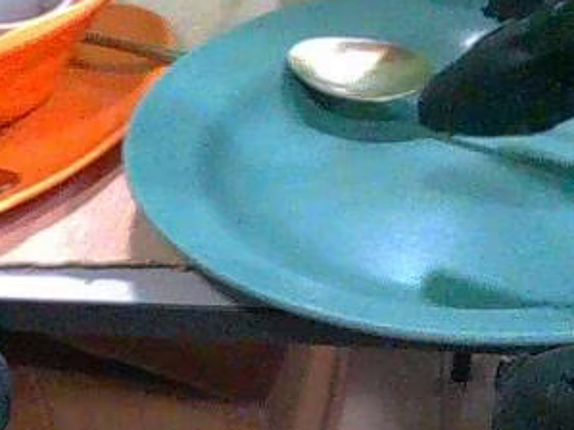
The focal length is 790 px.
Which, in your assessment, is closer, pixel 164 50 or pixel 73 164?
pixel 73 164

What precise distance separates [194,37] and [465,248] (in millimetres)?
203

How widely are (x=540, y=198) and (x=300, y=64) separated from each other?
10.9 centimetres

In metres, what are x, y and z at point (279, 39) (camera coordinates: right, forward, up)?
(-0.004, 0.339, 0.073)

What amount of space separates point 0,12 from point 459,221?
0.199 metres

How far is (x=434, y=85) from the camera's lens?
0.806 ft

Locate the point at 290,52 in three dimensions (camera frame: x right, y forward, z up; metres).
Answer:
(0.001, 0.327, 0.065)

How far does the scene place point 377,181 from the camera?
0.289 metres

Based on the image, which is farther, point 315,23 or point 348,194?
point 315,23

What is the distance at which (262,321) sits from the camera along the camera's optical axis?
241 mm

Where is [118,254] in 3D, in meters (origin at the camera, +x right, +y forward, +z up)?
(-0.059, 0.267, -0.014)

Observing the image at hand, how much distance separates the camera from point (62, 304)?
10.06 inches

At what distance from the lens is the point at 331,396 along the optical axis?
760 millimetres

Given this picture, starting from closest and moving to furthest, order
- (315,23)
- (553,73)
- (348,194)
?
(553,73) < (348,194) < (315,23)

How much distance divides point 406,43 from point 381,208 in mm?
98

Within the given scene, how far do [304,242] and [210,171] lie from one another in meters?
0.045

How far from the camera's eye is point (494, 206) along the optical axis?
0.271 meters

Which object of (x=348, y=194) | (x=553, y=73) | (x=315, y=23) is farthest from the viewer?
(x=315, y=23)

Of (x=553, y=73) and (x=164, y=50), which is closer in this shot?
(x=553, y=73)

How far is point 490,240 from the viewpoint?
257mm

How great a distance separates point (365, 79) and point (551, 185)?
0.265 feet

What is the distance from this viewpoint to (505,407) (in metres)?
0.099

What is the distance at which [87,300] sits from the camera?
0.831 feet
